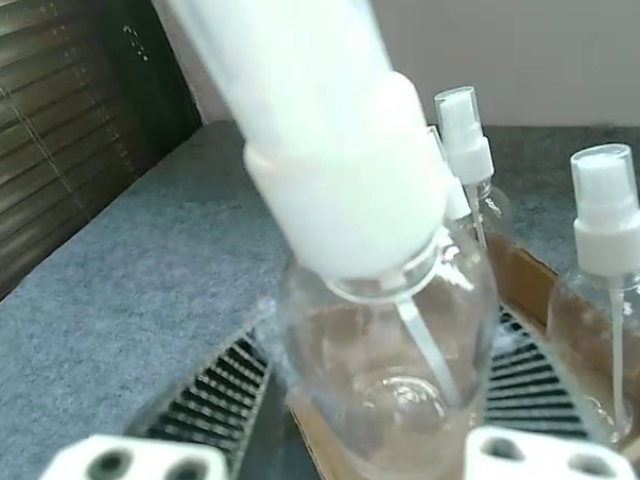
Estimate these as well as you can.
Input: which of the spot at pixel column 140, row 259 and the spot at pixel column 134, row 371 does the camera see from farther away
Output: spot at pixel column 140, row 259
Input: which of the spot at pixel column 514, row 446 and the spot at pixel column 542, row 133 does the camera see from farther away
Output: spot at pixel column 542, row 133
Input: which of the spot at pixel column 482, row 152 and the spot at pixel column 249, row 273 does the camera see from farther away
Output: spot at pixel column 249, row 273
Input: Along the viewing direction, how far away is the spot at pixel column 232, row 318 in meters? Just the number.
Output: 0.347
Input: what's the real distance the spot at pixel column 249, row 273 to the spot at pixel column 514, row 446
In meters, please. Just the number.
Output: 0.318
